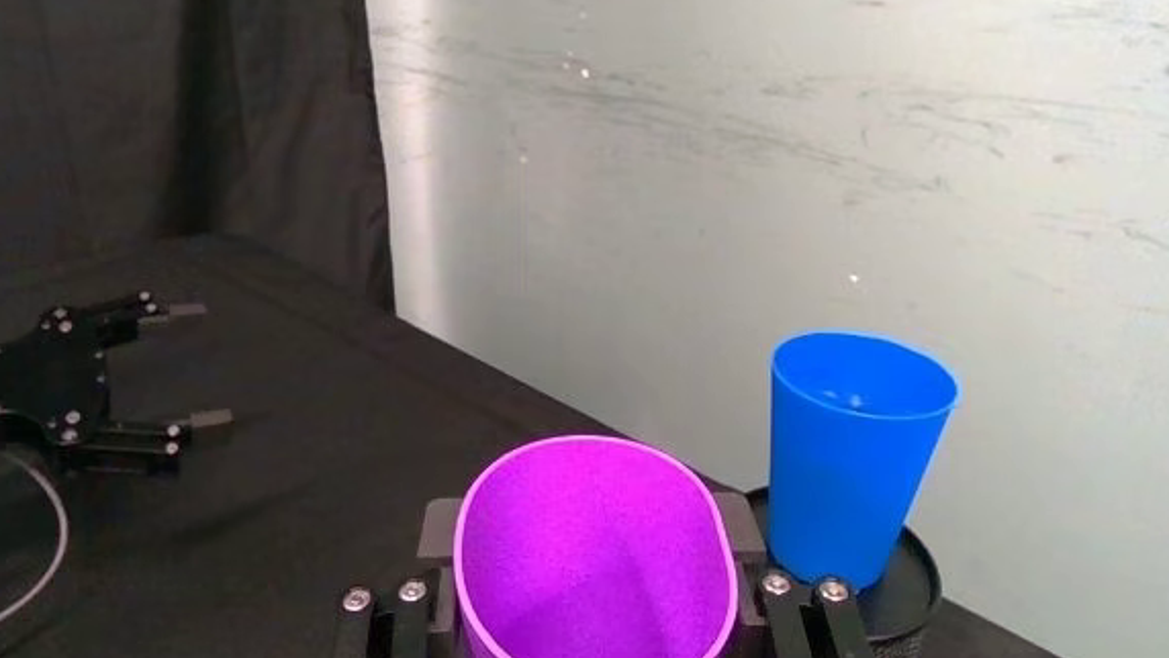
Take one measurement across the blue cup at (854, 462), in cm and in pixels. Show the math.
Actual size ≈ 5.2 cm
Edge pixels: (772, 428), (916, 489)
Apparent size = √((916 − 772)² + (489 − 428)²) = 156 px
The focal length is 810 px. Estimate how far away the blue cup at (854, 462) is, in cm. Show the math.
Distance = focal length × actual size / apparent size = 810 × 5.2 / 156 = 27.0 cm
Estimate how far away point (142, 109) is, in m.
0.81
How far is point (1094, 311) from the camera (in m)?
0.60
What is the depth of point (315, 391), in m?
0.59
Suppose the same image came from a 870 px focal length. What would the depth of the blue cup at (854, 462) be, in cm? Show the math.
Distance = focal length × actual size / apparent size = 870 × 5.2 / 156 = 29.0 cm
